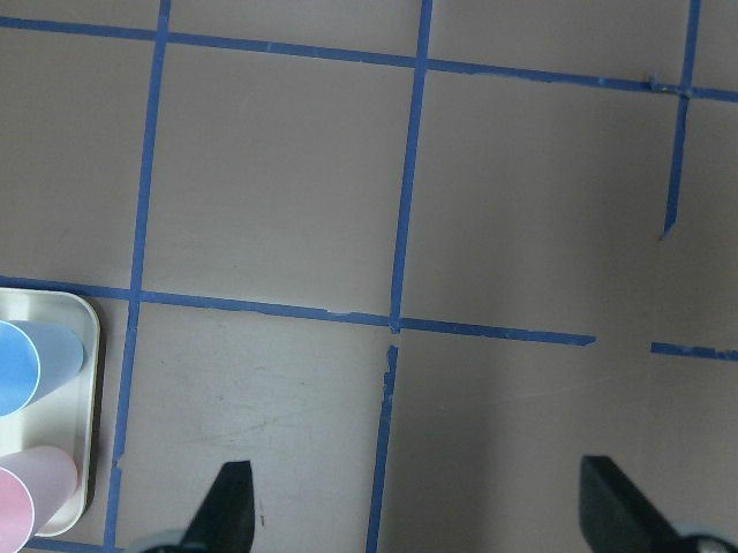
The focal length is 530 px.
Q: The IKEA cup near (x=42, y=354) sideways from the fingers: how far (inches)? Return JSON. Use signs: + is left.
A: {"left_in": 11}
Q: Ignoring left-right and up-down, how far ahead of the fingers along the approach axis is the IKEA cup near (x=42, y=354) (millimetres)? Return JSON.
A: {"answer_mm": 248}
